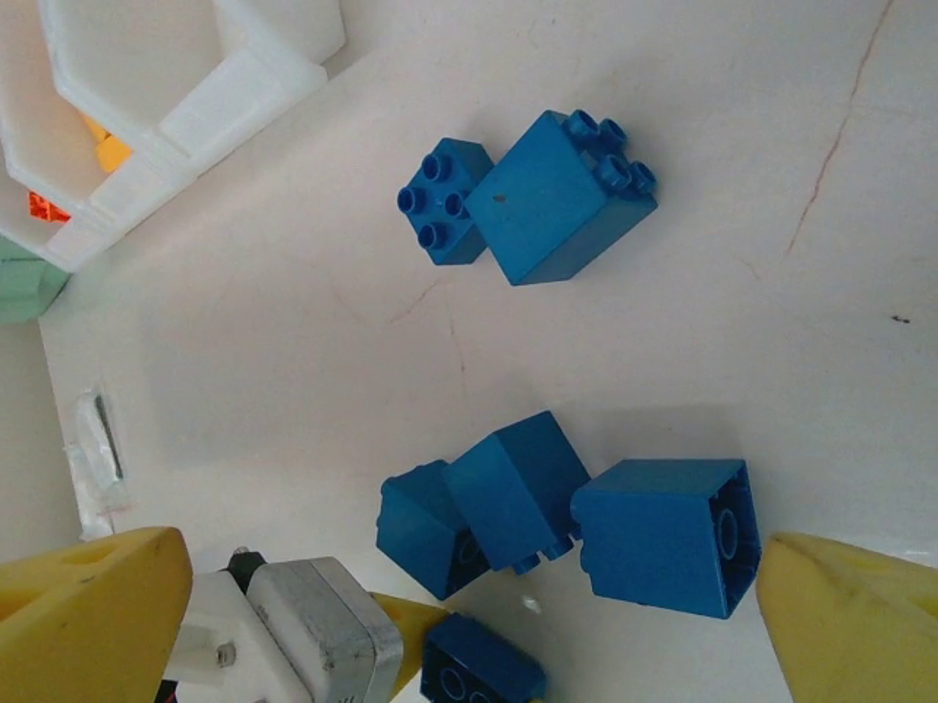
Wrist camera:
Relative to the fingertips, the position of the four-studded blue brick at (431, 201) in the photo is higher.
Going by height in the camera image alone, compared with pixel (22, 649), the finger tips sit higher.
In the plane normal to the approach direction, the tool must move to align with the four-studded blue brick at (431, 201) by 0.015 m left and 0.029 m up.
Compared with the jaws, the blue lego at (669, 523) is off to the right.
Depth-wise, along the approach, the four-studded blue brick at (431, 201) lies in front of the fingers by 0.134 m.
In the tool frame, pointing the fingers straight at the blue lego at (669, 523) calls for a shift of 0.050 m right and 0.033 m down.
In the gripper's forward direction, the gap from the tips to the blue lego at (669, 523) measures 0.043 m.
